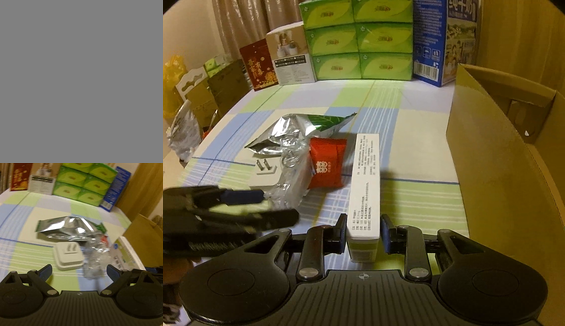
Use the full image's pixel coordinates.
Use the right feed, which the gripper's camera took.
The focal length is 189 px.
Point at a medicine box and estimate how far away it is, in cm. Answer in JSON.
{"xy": [365, 186], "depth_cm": 14.2}
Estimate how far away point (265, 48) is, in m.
0.41
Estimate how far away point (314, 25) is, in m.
0.35
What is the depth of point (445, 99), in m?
0.38
